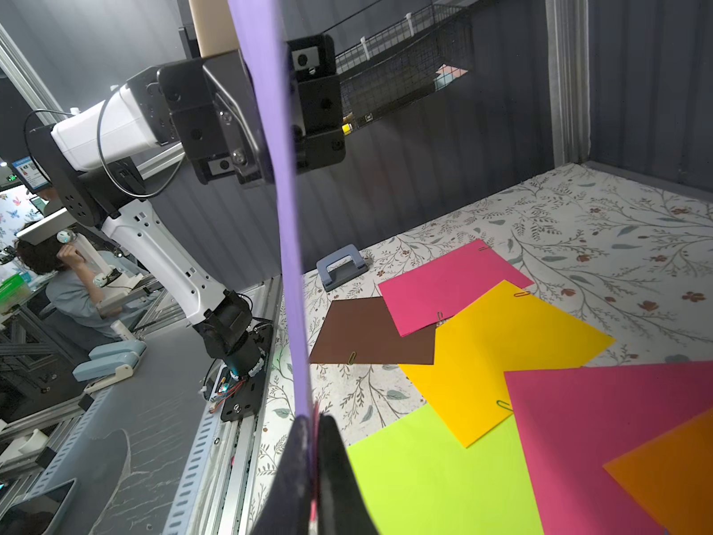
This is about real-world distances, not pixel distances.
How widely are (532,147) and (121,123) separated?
79.5 centimetres

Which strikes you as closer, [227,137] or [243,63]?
[243,63]

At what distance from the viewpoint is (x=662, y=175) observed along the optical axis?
581 millimetres

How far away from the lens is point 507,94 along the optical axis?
2.231ft

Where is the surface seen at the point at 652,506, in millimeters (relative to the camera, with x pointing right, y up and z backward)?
(224, -171, -267)

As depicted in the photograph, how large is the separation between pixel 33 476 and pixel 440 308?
0.836m

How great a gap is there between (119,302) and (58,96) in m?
0.822

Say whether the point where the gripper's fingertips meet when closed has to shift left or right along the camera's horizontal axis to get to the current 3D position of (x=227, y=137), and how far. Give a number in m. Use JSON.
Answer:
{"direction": "left", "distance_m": 0.067}

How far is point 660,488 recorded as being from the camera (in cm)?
27.3

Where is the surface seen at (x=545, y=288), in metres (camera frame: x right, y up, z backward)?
(0.264, -0.027, -0.467)

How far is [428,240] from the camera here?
0.675 meters

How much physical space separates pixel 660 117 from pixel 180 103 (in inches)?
28.09

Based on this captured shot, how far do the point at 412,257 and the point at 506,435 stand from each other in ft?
1.195

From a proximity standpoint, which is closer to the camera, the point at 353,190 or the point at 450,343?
the point at 450,343

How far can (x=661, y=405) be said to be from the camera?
0.316 metres

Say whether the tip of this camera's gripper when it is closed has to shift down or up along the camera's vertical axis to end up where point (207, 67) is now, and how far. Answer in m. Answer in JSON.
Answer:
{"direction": "up", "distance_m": 0.149}

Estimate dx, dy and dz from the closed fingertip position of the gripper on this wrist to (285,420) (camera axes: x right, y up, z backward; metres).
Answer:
(-0.095, -0.161, -0.341)

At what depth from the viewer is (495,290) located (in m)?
0.494

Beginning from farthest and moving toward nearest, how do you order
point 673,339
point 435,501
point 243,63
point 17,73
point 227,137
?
point 17,73 > point 673,339 > point 435,501 > point 227,137 > point 243,63

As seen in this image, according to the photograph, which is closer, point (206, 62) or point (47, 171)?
point (206, 62)

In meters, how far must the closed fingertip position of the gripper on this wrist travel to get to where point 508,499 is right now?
0.286

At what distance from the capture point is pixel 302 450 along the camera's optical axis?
0.247 feet

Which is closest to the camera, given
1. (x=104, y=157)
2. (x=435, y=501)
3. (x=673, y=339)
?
(x=435, y=501)

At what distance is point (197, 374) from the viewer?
591mm

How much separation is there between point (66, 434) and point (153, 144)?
692 mm

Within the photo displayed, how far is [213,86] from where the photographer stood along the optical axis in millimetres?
155

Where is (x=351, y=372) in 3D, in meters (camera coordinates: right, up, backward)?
(-0.011, -0.150, -0.463)
